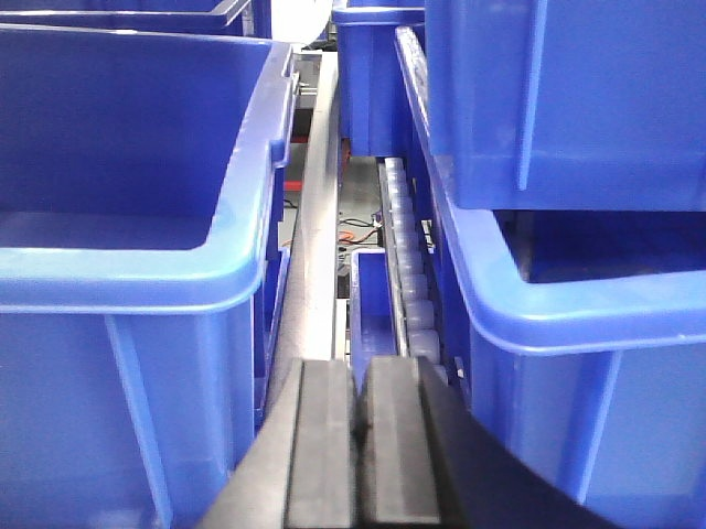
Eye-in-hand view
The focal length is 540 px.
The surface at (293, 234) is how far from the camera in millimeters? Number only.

499

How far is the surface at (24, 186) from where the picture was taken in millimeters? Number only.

507

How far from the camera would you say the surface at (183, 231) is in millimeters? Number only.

505

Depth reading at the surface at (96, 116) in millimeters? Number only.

469

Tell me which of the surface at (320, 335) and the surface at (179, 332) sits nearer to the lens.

surface at (179, 332)

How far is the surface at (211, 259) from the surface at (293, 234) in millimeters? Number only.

321

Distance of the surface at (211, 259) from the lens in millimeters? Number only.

178

